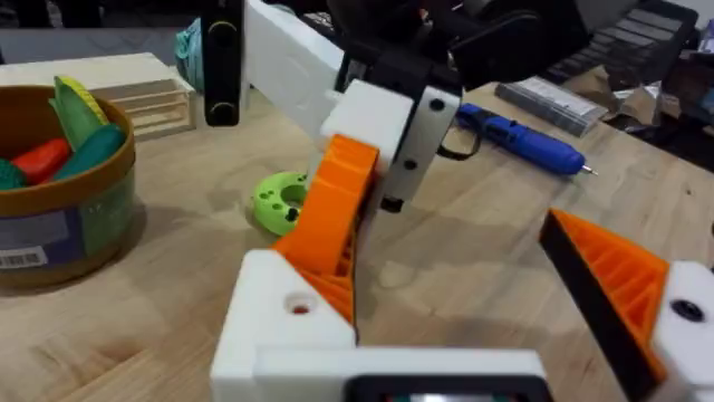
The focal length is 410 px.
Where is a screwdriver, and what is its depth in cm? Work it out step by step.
Position in the image: (537, 146)
Endpoints: (521, 156), (532, 131)
Apparent span = √((532 − 521)² + (156 − 131)²) = 27 px
Real span ≈ 4.1 cm
Depth = focal length × real span / apparent span = 410 × 4.1 / 27 = 62.3 cm
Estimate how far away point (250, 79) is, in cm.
27.8
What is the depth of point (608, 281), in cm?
13.0
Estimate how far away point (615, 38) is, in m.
1.57
